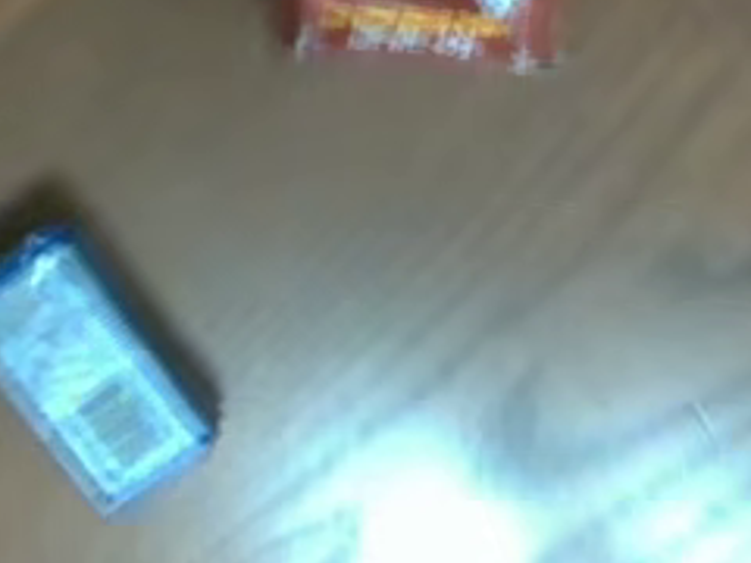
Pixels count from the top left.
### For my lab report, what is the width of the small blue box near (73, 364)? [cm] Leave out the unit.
4.1

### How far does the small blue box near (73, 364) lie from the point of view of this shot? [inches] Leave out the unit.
11.2

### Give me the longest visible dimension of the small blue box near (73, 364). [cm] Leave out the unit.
7.8

